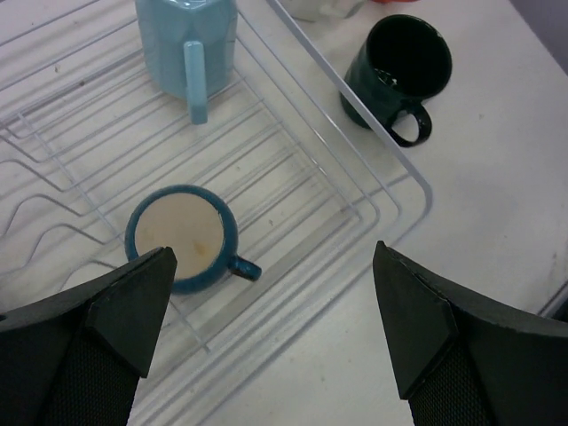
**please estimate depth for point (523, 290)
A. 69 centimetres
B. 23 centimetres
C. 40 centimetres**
C.

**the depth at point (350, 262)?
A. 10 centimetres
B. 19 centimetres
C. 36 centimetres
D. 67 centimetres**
C.

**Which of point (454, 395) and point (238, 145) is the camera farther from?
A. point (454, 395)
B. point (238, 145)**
B.

